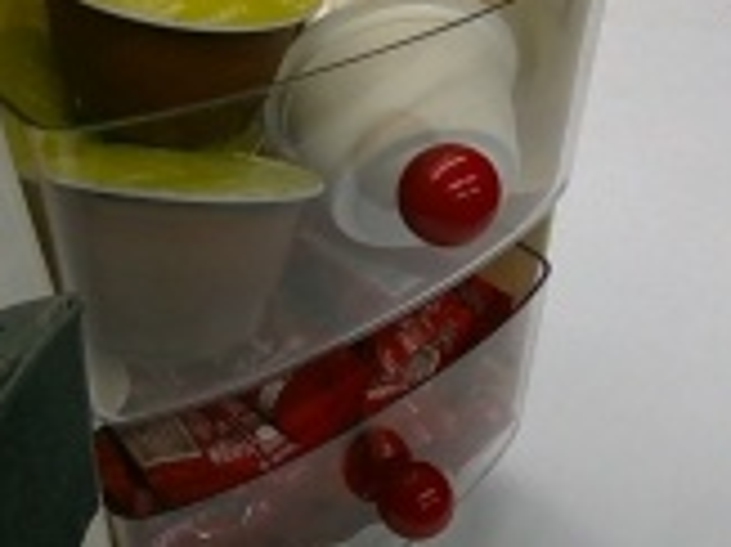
Taking depth into account, pixel (114, 325) and pixel (432, 338) are 8 cm apart.
Relative to the camera, pixel (531, 253) sits at a depth of 23 cm.
Pixel (625, 42) is at a depth of 53 cm.
From the camera's viewpoint, the farther of pixel (114, 325) and pixel (414, 360) is pixel (414, 360).
The estimated depth of pixel (325, 517) from the camera is 22 cm.
